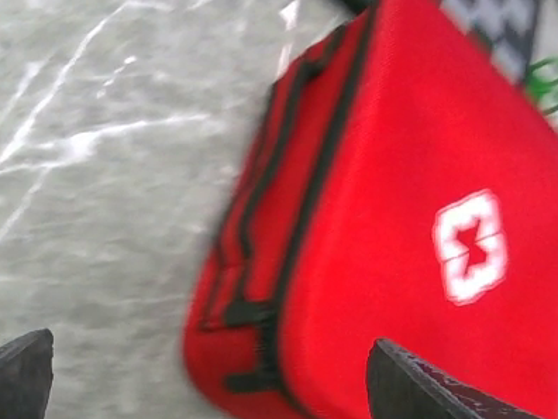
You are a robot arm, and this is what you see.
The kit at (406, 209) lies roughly sixteen centimetres from the fingertips.
